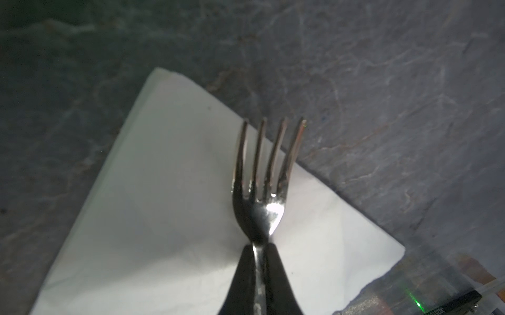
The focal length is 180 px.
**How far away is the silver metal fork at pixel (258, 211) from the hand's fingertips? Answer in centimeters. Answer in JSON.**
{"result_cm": 3.2}

